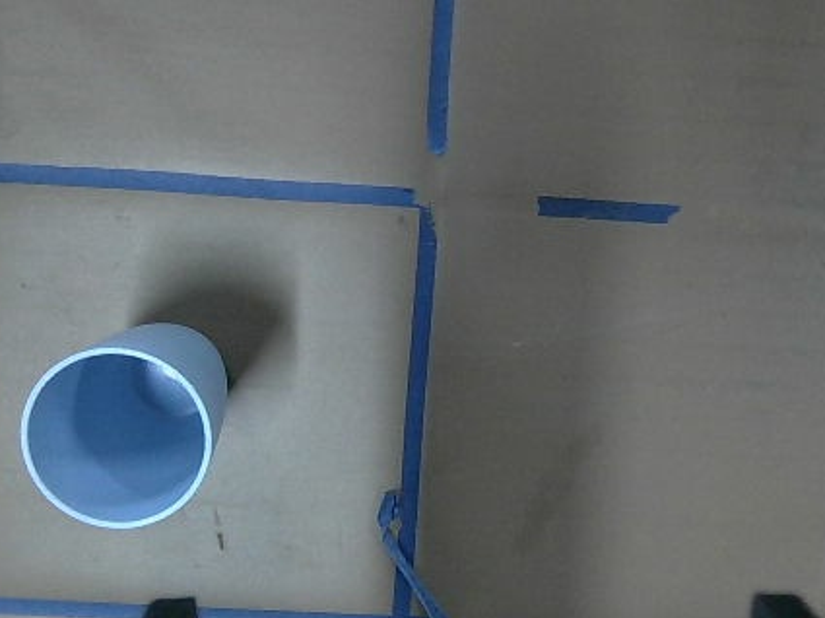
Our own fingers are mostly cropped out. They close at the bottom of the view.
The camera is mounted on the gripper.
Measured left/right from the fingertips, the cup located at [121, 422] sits 16cm left.
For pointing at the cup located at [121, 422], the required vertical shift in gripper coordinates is down.
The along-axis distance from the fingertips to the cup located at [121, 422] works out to 29cm.
